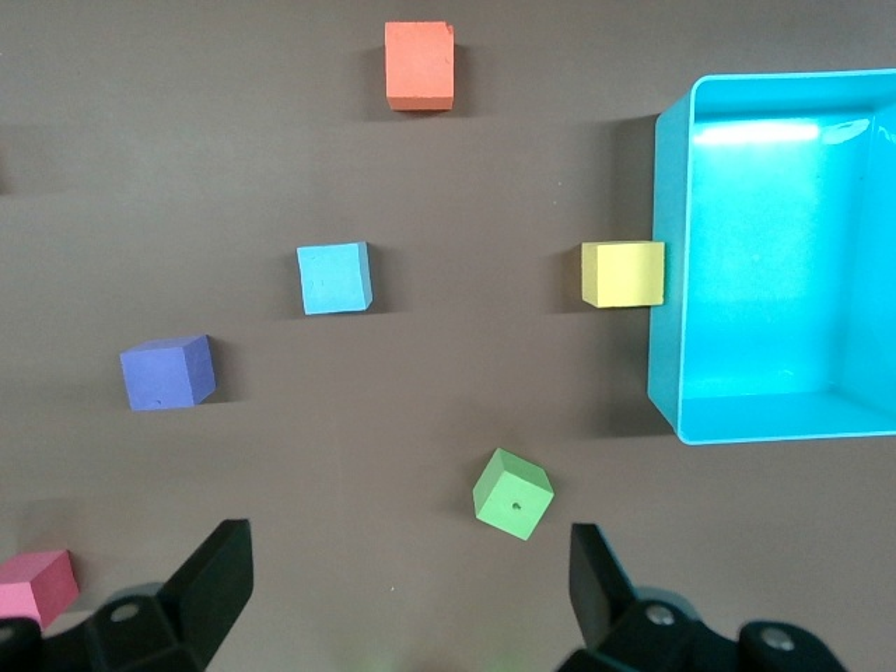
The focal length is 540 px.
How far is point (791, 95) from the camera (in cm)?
48.9
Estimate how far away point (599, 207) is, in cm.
55.6
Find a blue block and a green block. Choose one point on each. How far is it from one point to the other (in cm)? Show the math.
Blue block: at (170, 374), depth ≈ 52.1 cm
Green block: at (511, 493), depth ≈ 55.2 cm
Gap across the image ≈ 35.5 cm
Depth gap = 55.2 − 52.1 = 3.1 cm
Total distance = √(gap across the image² + depth gap²) = √(35.5² + 3.1²) = 35.6 cm
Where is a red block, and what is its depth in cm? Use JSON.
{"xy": [38, 588], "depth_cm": 56.1}
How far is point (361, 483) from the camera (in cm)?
61.3
